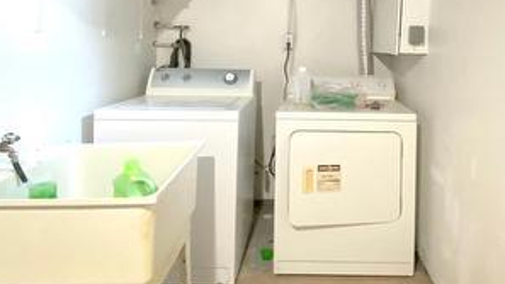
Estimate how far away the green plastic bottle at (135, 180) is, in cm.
151.1
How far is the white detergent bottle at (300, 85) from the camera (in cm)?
287.9
